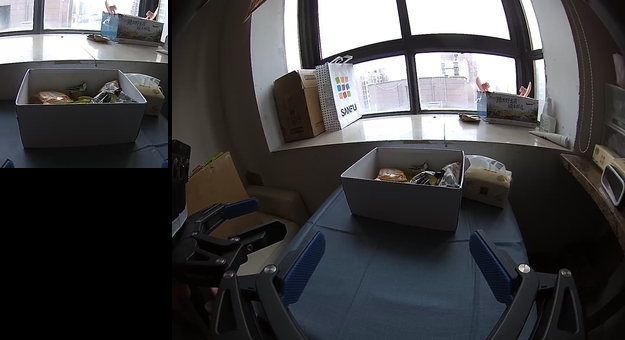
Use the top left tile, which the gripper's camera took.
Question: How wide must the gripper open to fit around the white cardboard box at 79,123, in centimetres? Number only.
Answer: 28.4

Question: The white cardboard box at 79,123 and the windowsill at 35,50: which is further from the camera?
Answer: windowsill

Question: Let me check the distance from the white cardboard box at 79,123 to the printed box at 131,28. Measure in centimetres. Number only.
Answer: 72.1

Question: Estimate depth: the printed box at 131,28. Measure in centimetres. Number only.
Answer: 87.8

